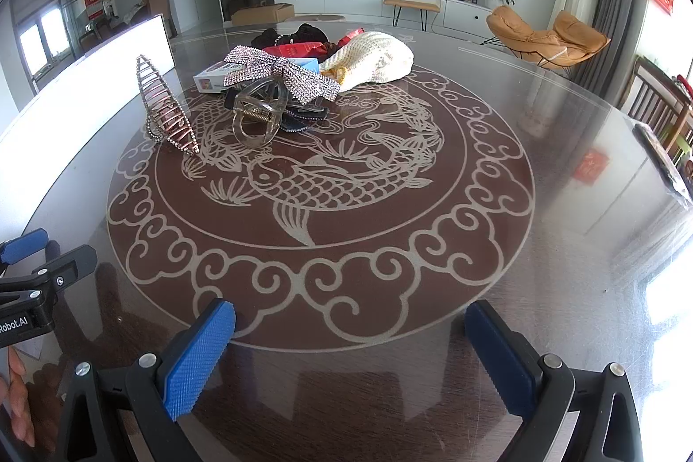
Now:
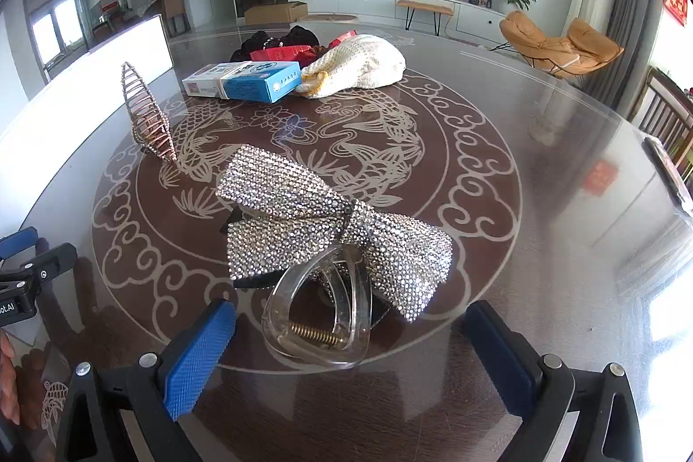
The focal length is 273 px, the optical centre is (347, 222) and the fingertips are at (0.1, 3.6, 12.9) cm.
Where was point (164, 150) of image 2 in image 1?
[186, 143]
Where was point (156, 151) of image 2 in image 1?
[178, 143]
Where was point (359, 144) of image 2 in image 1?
[384, 133]
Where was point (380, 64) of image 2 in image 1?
[393, 59]
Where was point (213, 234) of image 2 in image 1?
[253, 220]
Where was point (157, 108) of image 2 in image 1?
[175, 102]
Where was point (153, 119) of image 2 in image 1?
[169, 114]
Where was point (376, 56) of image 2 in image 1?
[390, 52]
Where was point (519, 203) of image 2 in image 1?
[531, 184]
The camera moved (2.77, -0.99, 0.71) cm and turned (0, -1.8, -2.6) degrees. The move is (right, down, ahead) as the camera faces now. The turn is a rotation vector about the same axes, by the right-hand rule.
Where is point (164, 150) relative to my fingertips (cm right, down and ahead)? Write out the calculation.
Match in image 1: (186, 143)
Lens distortion: too large to triangulate
Depth by eye ≈ 17.0 cm
Right of the camera ≈ -14.1 cm
Down from the camera ≈ -5.5 cm
From the fingertips = (right, down, depth) - fingertips = (-14.1, -5.5, 17.0) - (0.1, 3.6, 12.9) = (-14.2, -9.1, 4.1) cm
Between the fingers? no
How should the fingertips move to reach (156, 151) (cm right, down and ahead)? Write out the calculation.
Match in image 1: (178, 143)
Lens distortion: too large to triangulate
Depth by eye ≈ 16.8 cm
Right of the camera ≈ -14.8 cm
Down from the camera ≈ -5.5 cm
From the fingertips = (right, down, depth) - fingertips = (-14.8, -5.5, 16.8) - (0.1, 3.6, 12.9) = (-14.9, -9.1, 3.9) cm
Between the fingers? no
